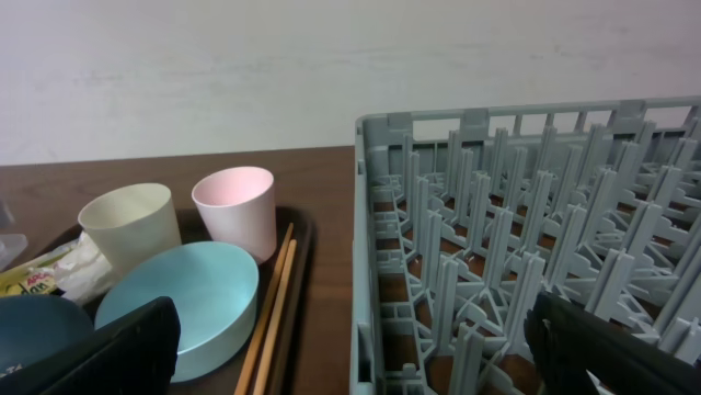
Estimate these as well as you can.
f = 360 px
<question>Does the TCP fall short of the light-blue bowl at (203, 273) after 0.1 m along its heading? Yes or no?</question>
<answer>Yes.</answer>
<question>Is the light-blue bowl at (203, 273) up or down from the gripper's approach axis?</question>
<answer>down</answer>
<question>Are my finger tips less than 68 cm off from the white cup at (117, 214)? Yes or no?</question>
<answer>Yes.</answer>
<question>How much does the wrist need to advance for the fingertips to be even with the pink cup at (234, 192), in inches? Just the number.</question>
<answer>10.7</answer>
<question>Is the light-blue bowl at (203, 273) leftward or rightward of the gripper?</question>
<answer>left</answer>
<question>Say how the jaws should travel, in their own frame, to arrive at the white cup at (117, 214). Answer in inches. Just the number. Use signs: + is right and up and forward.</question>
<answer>-8.9, -3.5, 9.1</answer>
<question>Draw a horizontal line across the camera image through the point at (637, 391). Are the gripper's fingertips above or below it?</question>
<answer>Above.</answer>
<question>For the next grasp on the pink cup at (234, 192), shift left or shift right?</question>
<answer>left</answer>
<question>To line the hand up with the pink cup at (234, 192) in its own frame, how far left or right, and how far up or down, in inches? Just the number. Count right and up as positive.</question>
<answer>-4.8, -3.2</answer>
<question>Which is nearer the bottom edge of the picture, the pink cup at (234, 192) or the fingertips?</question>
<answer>The fingertips.</answer>
